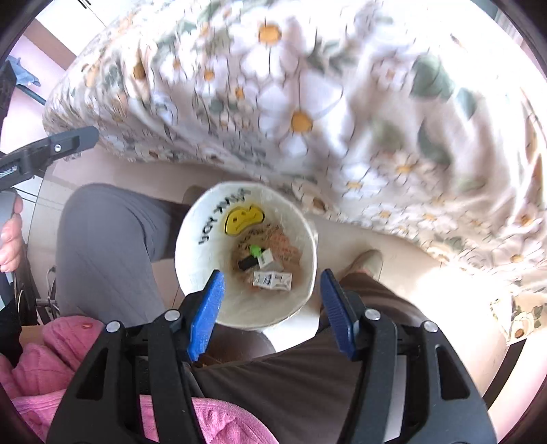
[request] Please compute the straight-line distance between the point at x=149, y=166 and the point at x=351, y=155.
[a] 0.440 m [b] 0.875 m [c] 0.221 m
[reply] b
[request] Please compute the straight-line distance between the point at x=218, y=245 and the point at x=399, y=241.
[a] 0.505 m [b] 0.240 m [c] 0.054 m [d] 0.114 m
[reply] a
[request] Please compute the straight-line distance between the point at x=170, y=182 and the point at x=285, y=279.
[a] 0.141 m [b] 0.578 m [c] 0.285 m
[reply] b
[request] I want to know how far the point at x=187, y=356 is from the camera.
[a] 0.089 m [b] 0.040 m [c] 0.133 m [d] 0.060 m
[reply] d
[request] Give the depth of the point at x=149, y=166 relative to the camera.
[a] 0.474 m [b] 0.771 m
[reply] b
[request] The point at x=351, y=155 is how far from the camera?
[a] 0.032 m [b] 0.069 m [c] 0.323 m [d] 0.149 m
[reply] d
